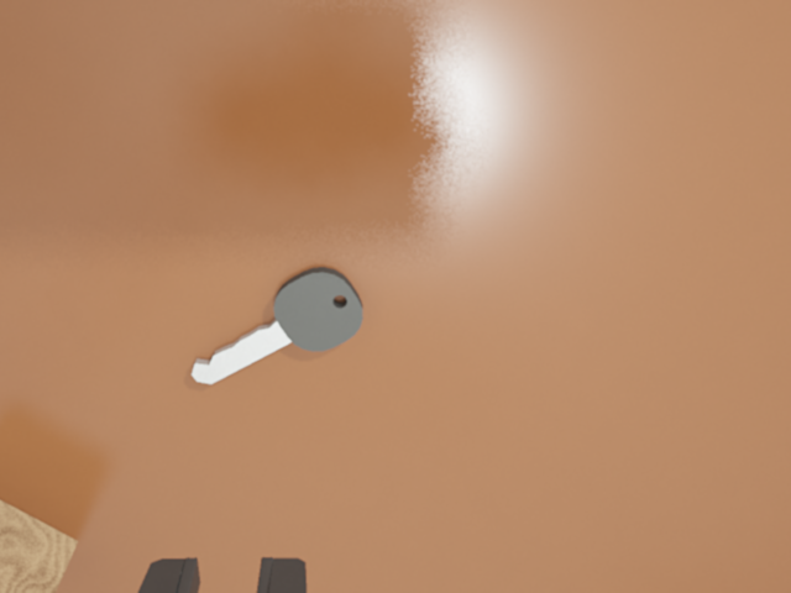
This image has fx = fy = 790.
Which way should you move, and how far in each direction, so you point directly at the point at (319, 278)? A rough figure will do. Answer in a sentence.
The in-plane displacement between the gripper axis and the point at (319, 278) amounts to 0.01 m to the right and 0.01 m up.
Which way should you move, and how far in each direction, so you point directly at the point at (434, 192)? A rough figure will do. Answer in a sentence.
The in-plane displacement between the gripper axis and the point at (434, 192) amounts to 0.04 m to the right and 0.03 m up.
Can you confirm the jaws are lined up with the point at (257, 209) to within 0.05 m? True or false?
True
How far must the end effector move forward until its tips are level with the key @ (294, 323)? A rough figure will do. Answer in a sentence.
For the fingertips to be even with the key @ (294, 323), the arm must advance 0.10 m.
